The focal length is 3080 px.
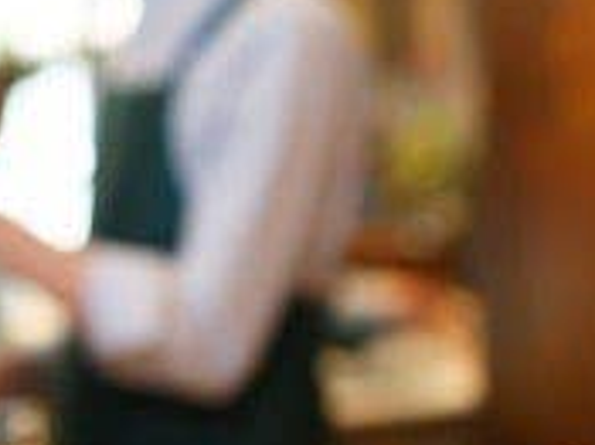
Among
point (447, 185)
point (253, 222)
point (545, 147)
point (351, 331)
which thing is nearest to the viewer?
point (253, 222)

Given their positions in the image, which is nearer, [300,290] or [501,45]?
[300,290]

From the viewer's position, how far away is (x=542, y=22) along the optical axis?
489 cm

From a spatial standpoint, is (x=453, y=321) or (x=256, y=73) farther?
(x=453, y=321)

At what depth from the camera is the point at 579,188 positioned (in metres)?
4.86

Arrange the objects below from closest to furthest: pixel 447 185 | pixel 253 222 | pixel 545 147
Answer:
pixel 253 222 → pixel 545 147 → pixel 447 185

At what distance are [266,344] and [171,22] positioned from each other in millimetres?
409

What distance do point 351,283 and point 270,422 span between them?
2.79m

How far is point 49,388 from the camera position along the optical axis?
4177 mm

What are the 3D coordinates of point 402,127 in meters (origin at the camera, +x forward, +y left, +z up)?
(8.29, -0.28, 0.26)

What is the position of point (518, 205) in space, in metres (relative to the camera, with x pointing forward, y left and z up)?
(4.97, -0.36, 0.03)

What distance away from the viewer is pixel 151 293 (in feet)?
12.0

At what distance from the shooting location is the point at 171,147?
3741mm

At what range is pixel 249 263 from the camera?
3651mm

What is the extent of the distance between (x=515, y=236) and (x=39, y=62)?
12.9 feet

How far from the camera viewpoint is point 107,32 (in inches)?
355

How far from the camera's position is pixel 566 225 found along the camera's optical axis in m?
4.89

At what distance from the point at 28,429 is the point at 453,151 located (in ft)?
10.8

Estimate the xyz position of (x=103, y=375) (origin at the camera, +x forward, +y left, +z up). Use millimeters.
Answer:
(3809, 236, -187)

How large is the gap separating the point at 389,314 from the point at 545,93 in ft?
4.86

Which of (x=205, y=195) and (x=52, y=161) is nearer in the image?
(x=205, y=195)

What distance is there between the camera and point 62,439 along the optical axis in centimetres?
393

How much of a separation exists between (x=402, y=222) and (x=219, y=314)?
13.9ft
